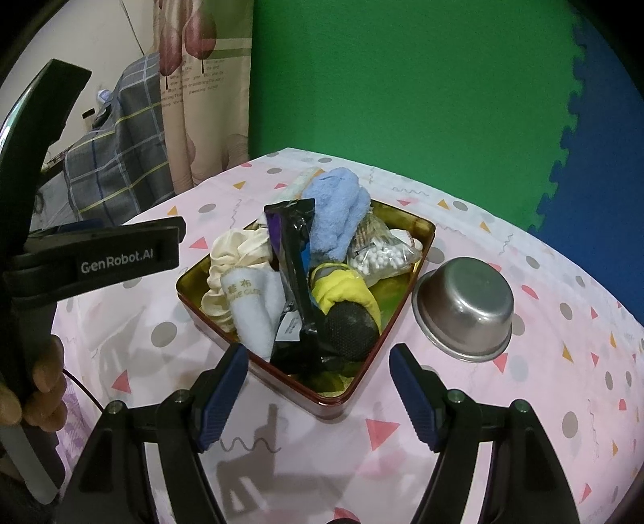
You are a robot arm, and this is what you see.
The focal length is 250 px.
- depth at the surface at (x=486, y=105): 11.1 inches.
- sensor-to-surface at (x=147, y=377) distance: 7.1 inches.
- range to the surface at (x=331, y=233): 8.3 inches.
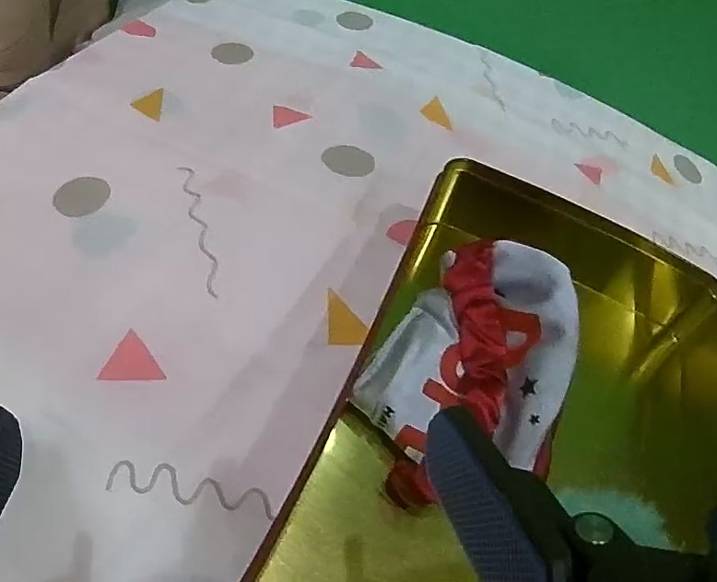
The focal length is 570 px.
- depth at the surface at (x=104, y=47): 14.4 inches.
- sensor-to-surface at (x=77, y=378) distance: 8.3 inches.
- range to the surface at (x=398, y=386): 8.9 inches.
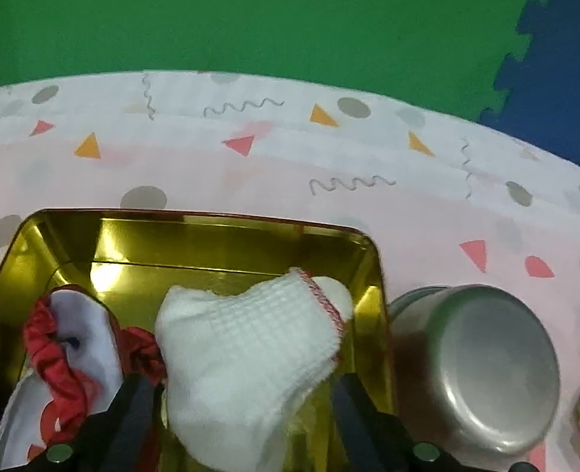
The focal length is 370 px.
- depth at the surface at (x=286, y=363): 5.3 inches.
- sensor-to-surface at (x=128, y=469) distance: 2.8 inches.
- range to the surface at (x=259, y=326): 5.5 inches.
